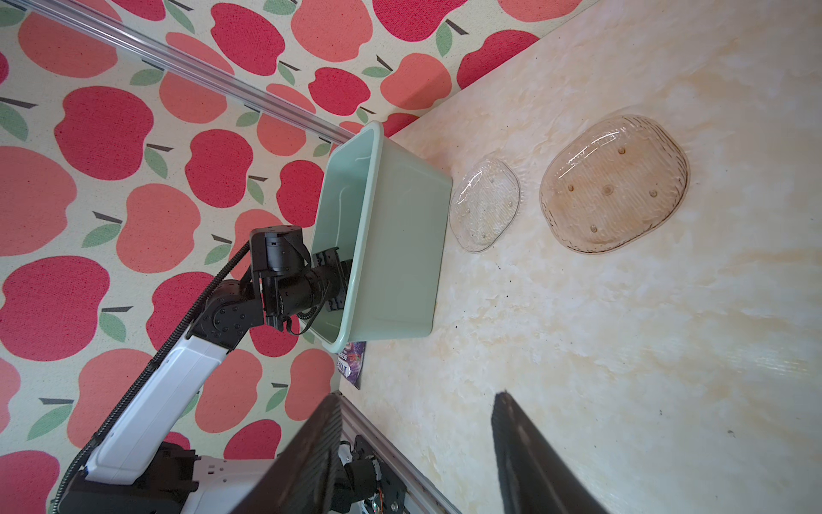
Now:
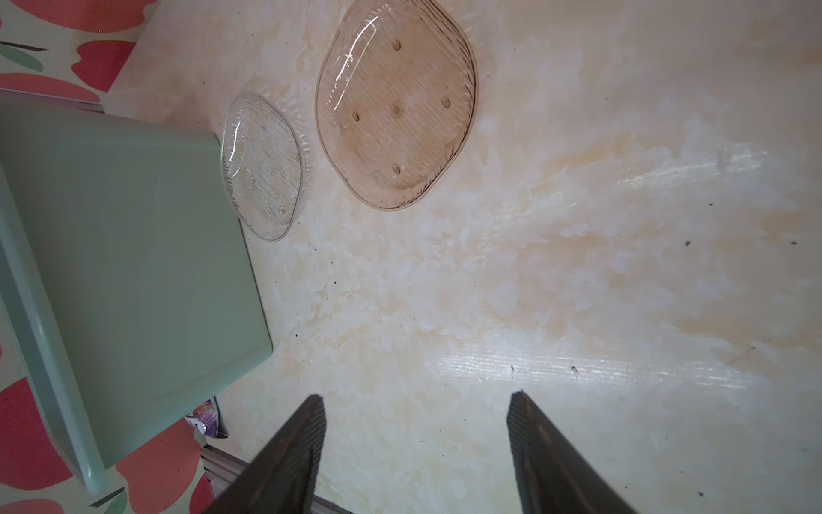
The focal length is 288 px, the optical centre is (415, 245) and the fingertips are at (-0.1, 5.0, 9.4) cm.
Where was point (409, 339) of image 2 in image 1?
[560, 358]
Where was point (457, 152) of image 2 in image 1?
[654, 227]
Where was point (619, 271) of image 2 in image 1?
[802, 357]
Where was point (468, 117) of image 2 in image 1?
[672, 206]
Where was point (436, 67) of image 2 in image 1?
[651, 170]
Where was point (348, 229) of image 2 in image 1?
[534, 260]
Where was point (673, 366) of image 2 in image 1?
out of view
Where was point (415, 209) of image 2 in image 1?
[601, 260]
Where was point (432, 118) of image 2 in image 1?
[637, 201]
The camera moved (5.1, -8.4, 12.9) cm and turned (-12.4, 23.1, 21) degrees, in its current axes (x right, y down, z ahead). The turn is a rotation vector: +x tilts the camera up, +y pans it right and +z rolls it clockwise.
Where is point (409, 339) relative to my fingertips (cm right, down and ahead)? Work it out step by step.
Match in image 1: (560, 358)
Lens distortion: small
With the camera's turn undone = (560, 358) rotated by (12.4, -23.1, -21) degrees = (447, 252)
Disparity in y = 252 - 339 = -87 px
Pixels from centre = 252 - 245 = 7 px
Depth = (focal length * move down - pixels from centre * move ahead) / disparity = (288 * (-8.4) - 7 * 12.9) / (-87) = (-2419.2 - 90.3) / (-87) = -2509.5 / (-87) = 28.8 cm
Right of the camera ≈ -0.7 cm
Down from the camera ≈ 8.9 cm
Offset = (right, down, depth) - fingertips = (-0.7, 8.9, 28.8) - (-0.1, 5.0, 9.4) = (-0.6, 3.9, 19.4) cm
Between the fingers? no
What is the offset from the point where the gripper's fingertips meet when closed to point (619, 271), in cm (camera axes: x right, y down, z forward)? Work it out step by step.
Match in image 1: (802, 357)
Lens distortion: small
With the camera's turn undone = (802, 357) rotated by (12.4, -23.1, -21) degrees = (582, 186)
Disparity in y = 186 - 271 = -85 px
Pixels from centre = 186 - 245 = -59 px
Depth = (focal length * move down - pixels from centre * move ahead) / disparity = (288 * (-8.4) - (-59) * 12.9) / (-85) = (-2419.2 - (-761.1)) / (-85) = -1658.1 / (-85) = 19.5 cm
Right of the camera = (x - centre x) * depth / focal length = (619 - 415) * 19.5 / 288 = 13.8 cm
Down from the camera = (y - centre y) * depth / focal length = (271 - 245) * 19.5 / 288 = 1.8 cm
Offset = (right, down, depth) - fingertips = (13.8, 1.8, 19.5) - (-0.1, 5.0, 9.4) = (13.9, -3.2, 10.1) cm
Between the fingers? no
